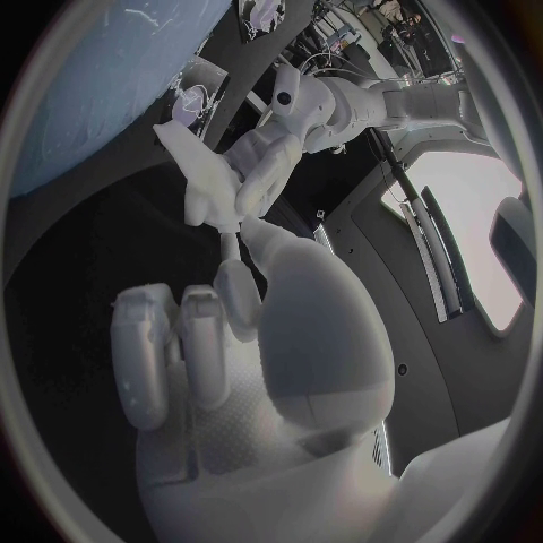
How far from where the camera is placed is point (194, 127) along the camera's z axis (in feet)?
0.992

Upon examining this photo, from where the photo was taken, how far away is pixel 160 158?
0.284 m

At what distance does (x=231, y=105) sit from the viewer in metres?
0.420

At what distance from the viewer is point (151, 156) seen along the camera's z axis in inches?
9.71

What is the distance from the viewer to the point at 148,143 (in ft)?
0.699
